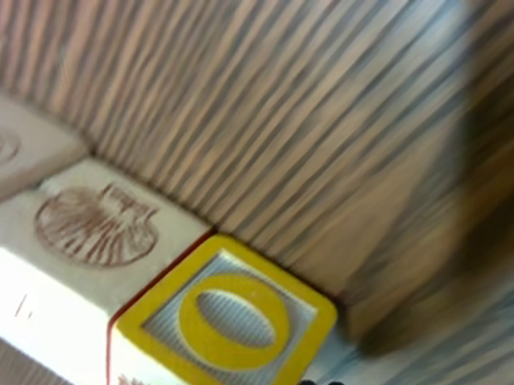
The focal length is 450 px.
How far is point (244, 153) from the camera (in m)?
0.081
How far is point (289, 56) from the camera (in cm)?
6.8
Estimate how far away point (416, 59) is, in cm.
6.2
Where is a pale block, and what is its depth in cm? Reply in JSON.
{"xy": [66, 250], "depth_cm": 7.9}
